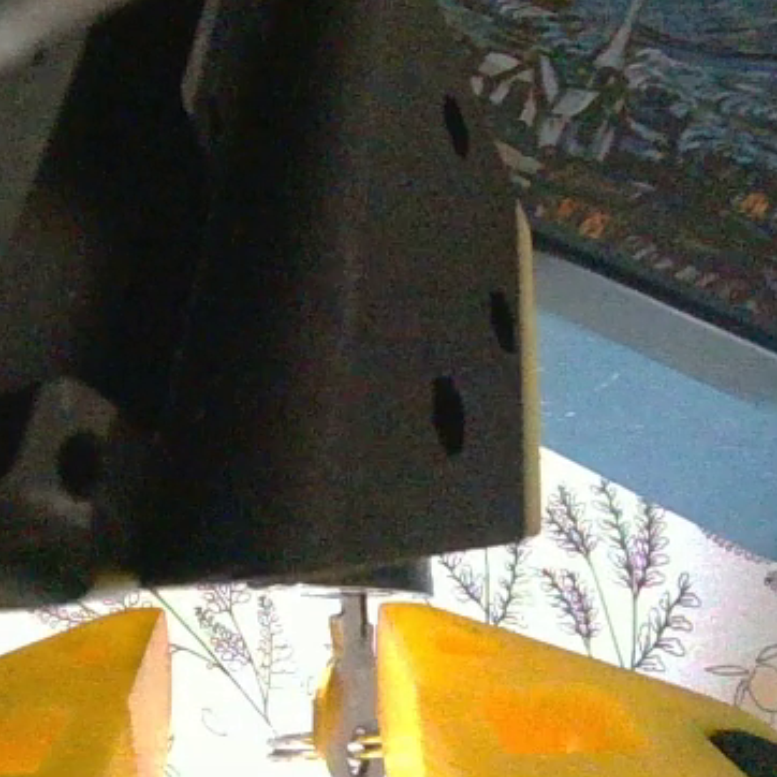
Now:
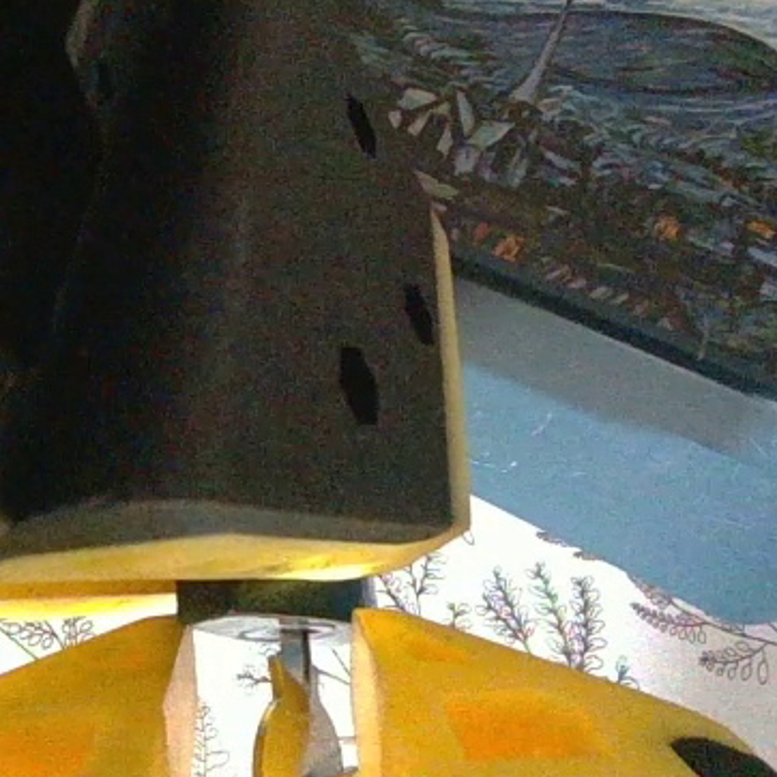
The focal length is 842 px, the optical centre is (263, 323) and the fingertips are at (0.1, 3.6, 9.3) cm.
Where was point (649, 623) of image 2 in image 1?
[714, 542]
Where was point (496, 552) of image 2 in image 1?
[562, 469]
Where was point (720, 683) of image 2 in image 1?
out of view
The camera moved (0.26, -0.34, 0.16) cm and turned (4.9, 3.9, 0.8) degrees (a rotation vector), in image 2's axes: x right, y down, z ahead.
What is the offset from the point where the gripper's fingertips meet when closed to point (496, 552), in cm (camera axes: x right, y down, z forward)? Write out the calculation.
Same point in image 1: (562, 469)
Lens distortion: small, but the shift is too small to rely on once the turn is undone
Depth ≈ 18.2 cm
Right of the camera = (x − centre x) × depth / focal length = (496 − 263) × 18.2 / 842 = 5.0 cm
Down from the camera = (y − centre y) × depth / focal length = (552 − 323) × 18.2 / 842 = 4.9 cm
From the fingertips = (right, down, depth) − fingertips = (5.0, 4.9, 18.2) − (0.1, 3.6, 9.3) = (4.9, 1.3, 8.9) cm
Between the fingers? no
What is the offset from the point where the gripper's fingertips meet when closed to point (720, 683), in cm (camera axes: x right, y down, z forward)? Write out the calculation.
Same point in image 1: out of view, so can't triangulate
Depth ≈ 18.1 cm
Right of the camera ≈ 10.0 cm
Down from the camera ≈ 7.9 cm
From the fingertips = (right, down, depth) − fingertips = (10.0, 7.9, 18.1) − (0.1, 3.6, 9.3) = (9.9, 4.3, 8.8) cm
Between the fingers? no
